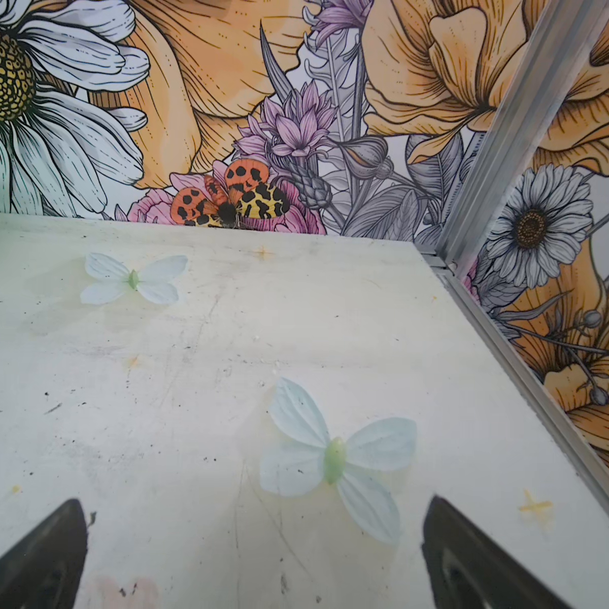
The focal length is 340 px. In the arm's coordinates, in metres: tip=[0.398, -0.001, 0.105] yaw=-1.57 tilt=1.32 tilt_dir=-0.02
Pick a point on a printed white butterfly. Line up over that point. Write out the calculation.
Printed white butterfly: at (309, 460)
Where the gripper would land: below the picture
Gap right in the picture ≈ 0.045 m
Gap up in the picture ≈ 0.072 m
Picture right, in the arm's axes = (cos(yaw), sin(yaw)) = (cos(-1.57), sin(-1.57)) = (0.001, -1.000)
Picture up, in the arm's axes = (-sin(yaw), cos(yaw)) = (1.000, 0.001)
Move = gap right × picture right + gap up × picture up = 0.045 × (0.001, -1.000) + 0.072 × (1.000, 0.001) = (0.072, -0.045) m
Goal = tip + move = (0.398, -0.001) + (0.072, -0.045) = (0.470, -0.046) m
Length of the move = √(0.072² + (-0.045)²) = 0.085 m
Already lined up (within 0.02 m)? 0.085 ≥ 0.02, so no
